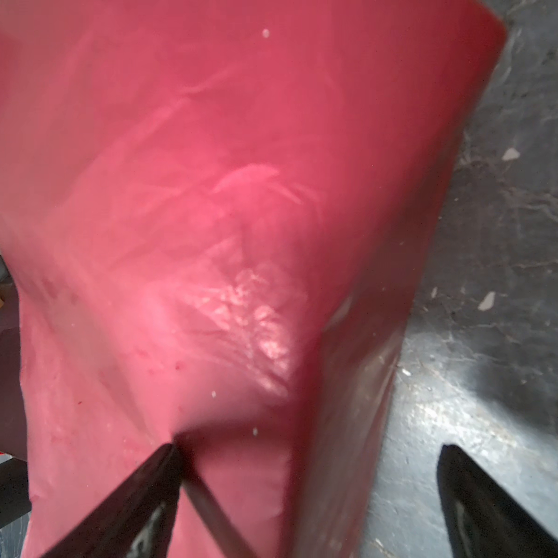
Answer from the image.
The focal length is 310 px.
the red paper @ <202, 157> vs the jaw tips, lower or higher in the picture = Higher
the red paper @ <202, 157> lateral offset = Left 2.0 cm
